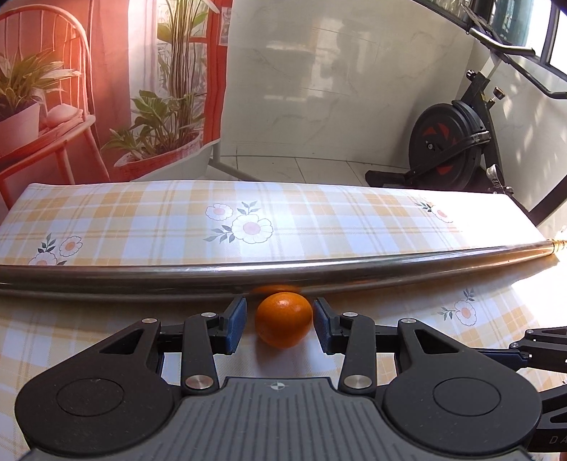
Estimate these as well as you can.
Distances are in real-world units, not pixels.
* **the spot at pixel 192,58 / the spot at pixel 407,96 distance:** 108 centimeters.
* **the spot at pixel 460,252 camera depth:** 23 centimeters.
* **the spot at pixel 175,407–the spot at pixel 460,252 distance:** 27 centimeters.
